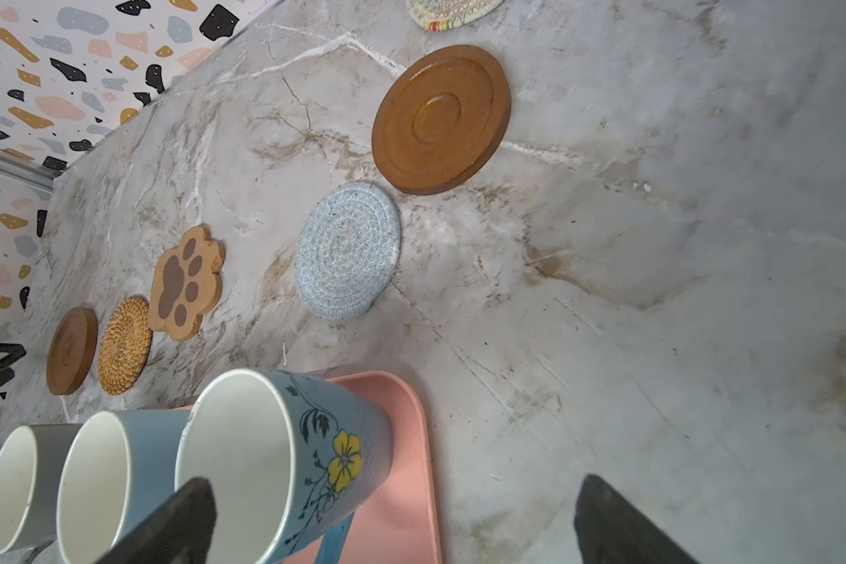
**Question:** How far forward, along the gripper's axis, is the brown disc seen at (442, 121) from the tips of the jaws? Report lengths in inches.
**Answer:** 9.3 in

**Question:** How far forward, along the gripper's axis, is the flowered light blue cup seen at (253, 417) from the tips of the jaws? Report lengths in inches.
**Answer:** 3.7 in

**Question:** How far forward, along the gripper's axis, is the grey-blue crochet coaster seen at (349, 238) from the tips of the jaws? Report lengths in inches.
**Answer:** 8.6 in

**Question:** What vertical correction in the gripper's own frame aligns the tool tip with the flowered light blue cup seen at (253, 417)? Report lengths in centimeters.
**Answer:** down 6.8 cm

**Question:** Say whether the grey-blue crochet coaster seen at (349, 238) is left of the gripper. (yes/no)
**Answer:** yes

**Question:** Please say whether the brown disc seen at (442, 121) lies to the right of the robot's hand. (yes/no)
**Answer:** yes

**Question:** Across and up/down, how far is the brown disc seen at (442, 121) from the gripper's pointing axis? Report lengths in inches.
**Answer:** right 1.5 in; up 2.5 in

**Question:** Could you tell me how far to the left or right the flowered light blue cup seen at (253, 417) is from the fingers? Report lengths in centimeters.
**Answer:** left 7.6 cm

